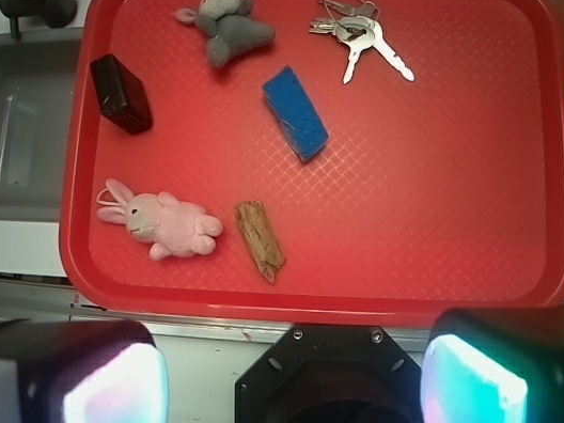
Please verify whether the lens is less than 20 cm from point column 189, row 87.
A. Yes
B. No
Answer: B
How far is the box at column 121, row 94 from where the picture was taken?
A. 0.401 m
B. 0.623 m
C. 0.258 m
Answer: C
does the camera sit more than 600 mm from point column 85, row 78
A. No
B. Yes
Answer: A
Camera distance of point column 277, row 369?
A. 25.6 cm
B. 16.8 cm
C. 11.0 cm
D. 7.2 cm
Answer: A
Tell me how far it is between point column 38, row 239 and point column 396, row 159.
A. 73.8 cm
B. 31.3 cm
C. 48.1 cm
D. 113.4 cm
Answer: B
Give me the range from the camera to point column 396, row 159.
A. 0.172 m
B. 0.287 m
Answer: B
